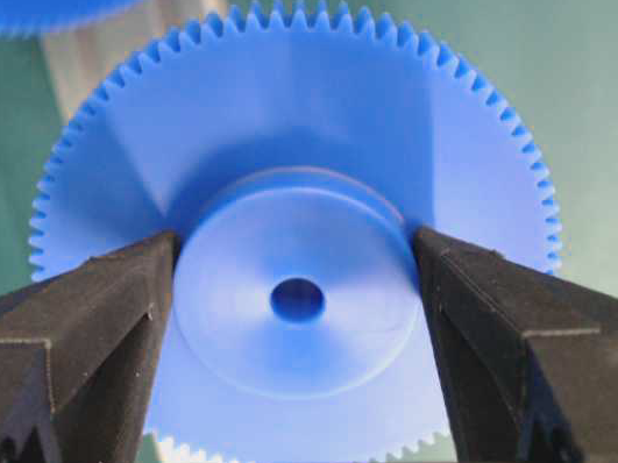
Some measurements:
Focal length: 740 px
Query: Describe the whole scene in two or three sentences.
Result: A blue gear with fine teeth around its rim fills most of the view, and its raised cylindrical hub has a hole in the middle. Dark gripper fingers reach in from the left and right on either side of the hub. The background is a blurry green surface, with part of another blue object at the top left.
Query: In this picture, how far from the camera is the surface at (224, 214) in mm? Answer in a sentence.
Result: The depth of the surface at (224, 214) is 146 mm.
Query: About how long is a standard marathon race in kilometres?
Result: About 42 kilometres
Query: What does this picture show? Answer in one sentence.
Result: A blue plastic gear with a raised round hub is seen up close between two dark gripper fingers.
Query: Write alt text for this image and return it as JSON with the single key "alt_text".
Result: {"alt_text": "Close-up of a blue toothed gear with a hole in its central hub, between two dark gripper fingers"}
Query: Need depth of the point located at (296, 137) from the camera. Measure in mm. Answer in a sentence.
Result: The depth of the point located at (296, 137) is 155 mm.
